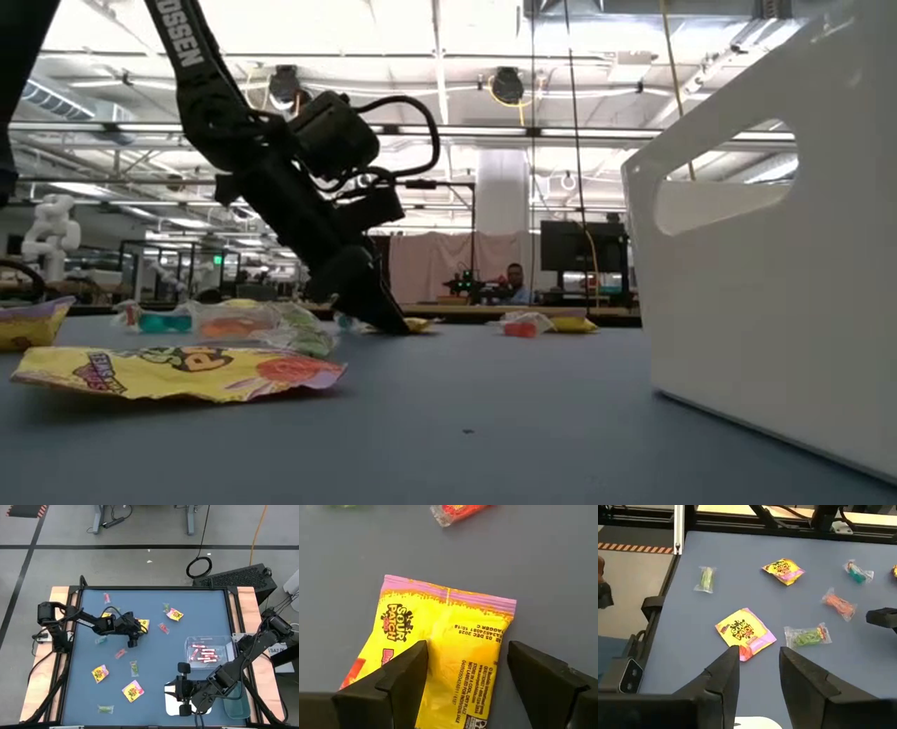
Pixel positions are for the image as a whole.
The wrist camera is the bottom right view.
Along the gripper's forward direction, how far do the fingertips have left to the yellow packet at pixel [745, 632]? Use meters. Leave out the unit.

0.212

